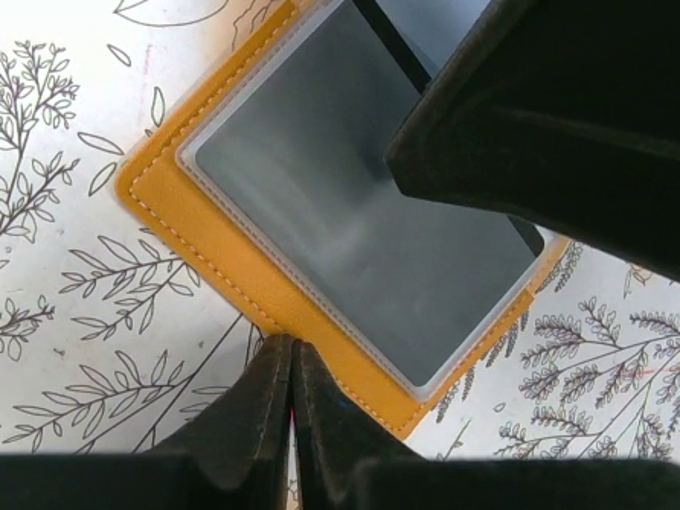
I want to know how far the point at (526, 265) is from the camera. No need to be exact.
about 168 mm

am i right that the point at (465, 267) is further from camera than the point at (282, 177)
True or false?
true

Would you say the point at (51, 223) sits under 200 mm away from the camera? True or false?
true

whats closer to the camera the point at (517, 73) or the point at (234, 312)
the point at (517, 73)

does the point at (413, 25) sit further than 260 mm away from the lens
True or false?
false

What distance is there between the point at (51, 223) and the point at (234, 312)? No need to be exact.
about 46 mm

